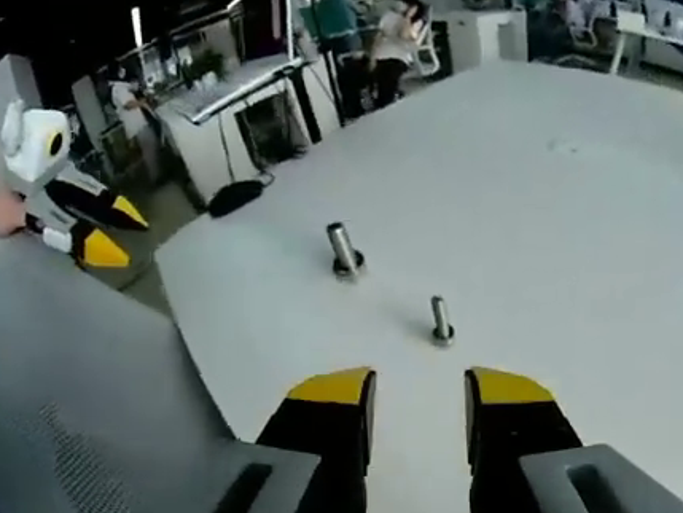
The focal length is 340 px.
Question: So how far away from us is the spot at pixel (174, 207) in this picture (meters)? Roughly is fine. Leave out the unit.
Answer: 2.92

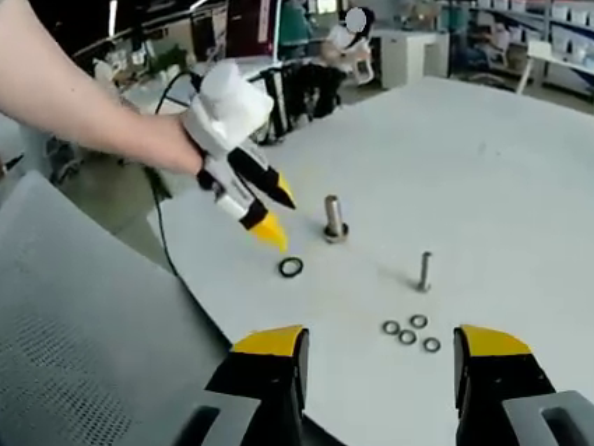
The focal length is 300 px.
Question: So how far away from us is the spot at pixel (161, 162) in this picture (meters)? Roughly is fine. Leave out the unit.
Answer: 0.27

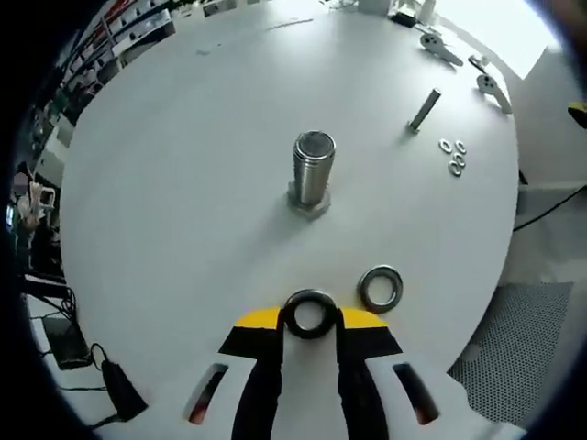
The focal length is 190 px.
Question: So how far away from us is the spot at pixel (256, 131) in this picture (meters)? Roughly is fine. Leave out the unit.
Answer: 0.16

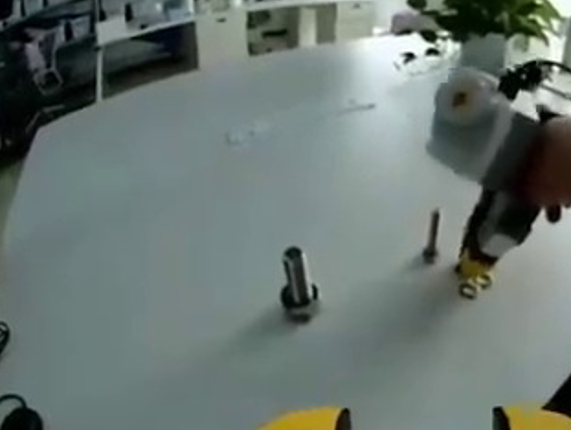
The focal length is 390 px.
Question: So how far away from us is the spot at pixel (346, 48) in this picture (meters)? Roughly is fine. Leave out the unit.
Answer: 1.19

